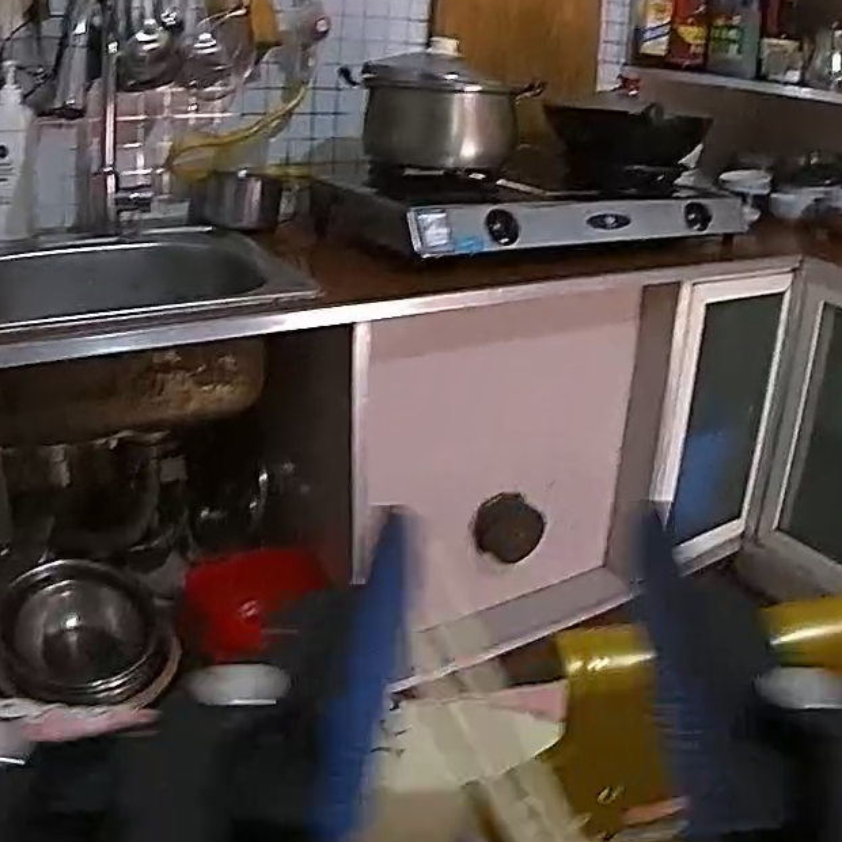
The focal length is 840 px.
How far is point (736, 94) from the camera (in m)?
2.06
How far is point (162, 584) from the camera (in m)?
1.17
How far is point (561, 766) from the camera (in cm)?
18.3
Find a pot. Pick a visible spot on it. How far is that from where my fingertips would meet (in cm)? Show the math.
Where the fingertips would meet: at (517, 543), depth ≈ 13.1 cm
Pot: at (433, 112), depth ≈ 120.4 cm
Forward = object depth − fingertip depth = 120.4 − 13.1 = 107.3 cm
Right of the fingertips ≈ -12.5 cm
Down from the fingertips ≈ -34.7 cm
Distance = √(forward² + right² + down²) = √(107.3² + (-12.5)² + (-34.7)²) = 113.5 cm
